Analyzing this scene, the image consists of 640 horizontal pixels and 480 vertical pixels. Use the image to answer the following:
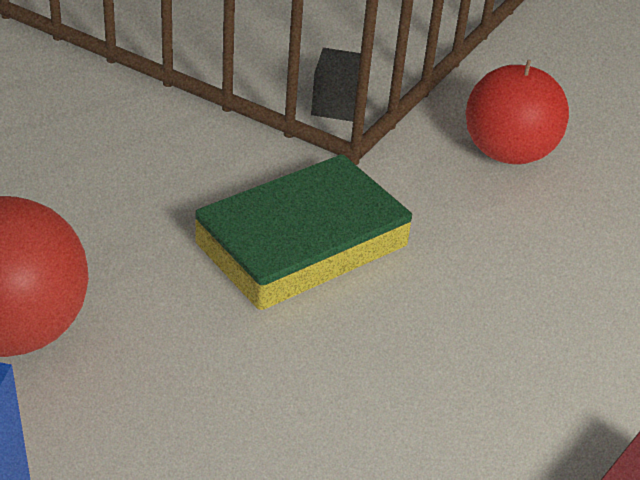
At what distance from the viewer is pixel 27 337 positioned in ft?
1.729

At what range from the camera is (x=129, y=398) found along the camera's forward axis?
545 mm

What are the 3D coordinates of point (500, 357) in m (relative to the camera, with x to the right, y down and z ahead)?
(0.096, 0.062, 0.585)

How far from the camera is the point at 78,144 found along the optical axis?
0.700 meters

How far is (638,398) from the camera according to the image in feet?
1.868

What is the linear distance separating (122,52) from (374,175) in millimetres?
205

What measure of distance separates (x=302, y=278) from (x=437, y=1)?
23.2 centimetres

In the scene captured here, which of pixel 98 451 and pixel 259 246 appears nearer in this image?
pixel 98 451

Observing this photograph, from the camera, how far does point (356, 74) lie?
0.724 metres

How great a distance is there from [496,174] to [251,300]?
0.201 meters

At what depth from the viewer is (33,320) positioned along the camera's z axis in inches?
20.57

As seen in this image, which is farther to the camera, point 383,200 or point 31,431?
point 383,200

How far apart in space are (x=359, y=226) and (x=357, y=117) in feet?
0.301

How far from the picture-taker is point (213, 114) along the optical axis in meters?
0.736

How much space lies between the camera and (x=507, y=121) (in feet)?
2.225

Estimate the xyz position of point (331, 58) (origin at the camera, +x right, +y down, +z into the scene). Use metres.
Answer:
(0.008, -0.122, 0.737)

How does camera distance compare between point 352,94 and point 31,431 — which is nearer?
point 31,431
